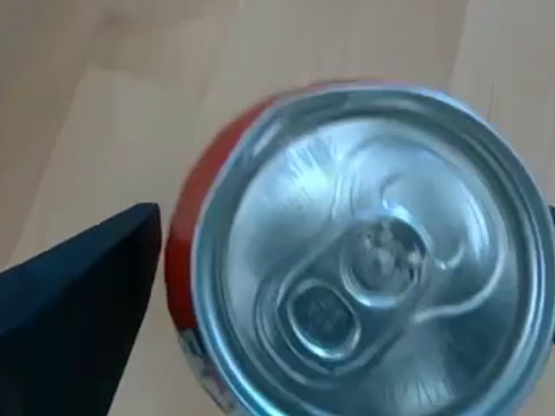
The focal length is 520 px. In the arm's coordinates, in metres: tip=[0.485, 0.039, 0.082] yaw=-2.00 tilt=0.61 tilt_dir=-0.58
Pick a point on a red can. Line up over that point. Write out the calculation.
Red can: at (369, 265)
Where the gripper would land: (332, 224)
Offset right in the picture ≈ 0.002 m
Offset up in the picture ≈ -0.009 m
Picture right, in the arm's axes = (cos(yaw), sin(yaw)) = (cos(-2.00), sin(-2.00)) = (-0.416, -0.909)
Picture up, in the arm's axes = (-sin(yaw), cos(yaw)) = (0.909, -0.416)
Move = offset right · picture right + offset up · picture up = 0.002 · (-0.416, -0.909) + (-0.009) · (0.909, -0.416) = (-0.009, 0.002) m
Goal = tip + move = (0.485, 0.039) + (-0.009, 0.002) = (0.476, 0.041) m
Length of the move = √((-0.009)² + 0.002²) = 0.009 m
Lined up already (within 0.02 m)? 0.009 < 0.02, so yes
